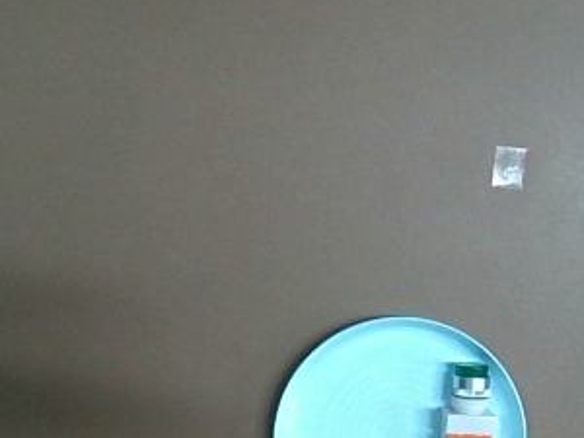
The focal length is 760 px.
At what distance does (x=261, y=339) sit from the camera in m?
0.55

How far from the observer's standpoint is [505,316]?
0.54 meters

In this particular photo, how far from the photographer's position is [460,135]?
0.54 m

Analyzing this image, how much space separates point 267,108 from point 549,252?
0.23 m

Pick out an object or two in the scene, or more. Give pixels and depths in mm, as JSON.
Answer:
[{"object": "small pale scrap", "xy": [507, 168], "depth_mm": 542}]

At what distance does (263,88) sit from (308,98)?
0.106 feet

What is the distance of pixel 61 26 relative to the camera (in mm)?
566

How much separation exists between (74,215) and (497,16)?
1.091 feet

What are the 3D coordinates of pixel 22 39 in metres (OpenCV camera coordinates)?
(-0.189, -0.124, 0.568)

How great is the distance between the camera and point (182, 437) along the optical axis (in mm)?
554

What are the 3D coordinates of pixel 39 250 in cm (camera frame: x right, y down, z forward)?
(-18.2, 2.4, 56.4)

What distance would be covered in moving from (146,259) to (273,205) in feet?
0.33

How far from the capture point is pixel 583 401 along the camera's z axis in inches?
21.00

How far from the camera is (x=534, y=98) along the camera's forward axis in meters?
0.54

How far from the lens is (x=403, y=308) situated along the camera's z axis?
0.54 meters
